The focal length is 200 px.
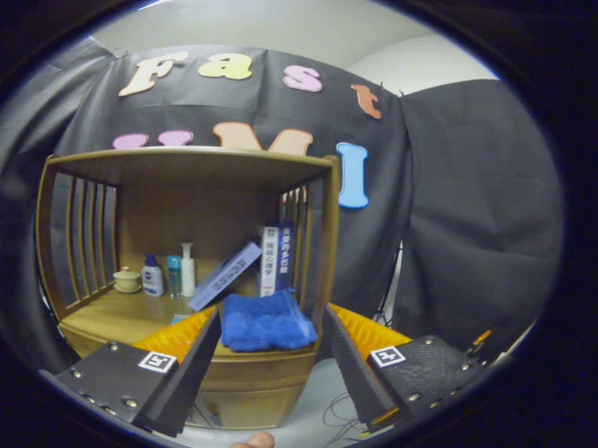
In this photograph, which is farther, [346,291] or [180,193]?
[346,291]

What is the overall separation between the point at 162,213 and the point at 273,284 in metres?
0.432

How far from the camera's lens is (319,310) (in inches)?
12.74

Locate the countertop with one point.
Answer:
[116, 317]

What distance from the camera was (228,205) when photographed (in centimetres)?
62.3

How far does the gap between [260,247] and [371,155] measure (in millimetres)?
698

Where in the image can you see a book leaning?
(225, 277)

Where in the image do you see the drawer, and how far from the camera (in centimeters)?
[247, 373], 25.6 centimeters

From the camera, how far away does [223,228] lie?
61.8cm

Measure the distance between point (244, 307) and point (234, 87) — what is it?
2.724 feet

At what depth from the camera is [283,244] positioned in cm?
48.6

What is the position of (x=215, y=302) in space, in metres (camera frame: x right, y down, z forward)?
(-0.232, 0.259, 0.508)

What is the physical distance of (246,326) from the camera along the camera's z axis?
0.308m

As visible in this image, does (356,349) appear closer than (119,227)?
Yes

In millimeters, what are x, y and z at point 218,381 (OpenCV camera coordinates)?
(-131, 329, 238)

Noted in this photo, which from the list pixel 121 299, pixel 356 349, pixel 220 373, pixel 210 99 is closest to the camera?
pixel 356 349

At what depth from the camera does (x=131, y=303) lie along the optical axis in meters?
0.371

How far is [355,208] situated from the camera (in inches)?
32.21

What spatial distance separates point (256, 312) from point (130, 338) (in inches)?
11.07

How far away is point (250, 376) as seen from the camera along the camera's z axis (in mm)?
258
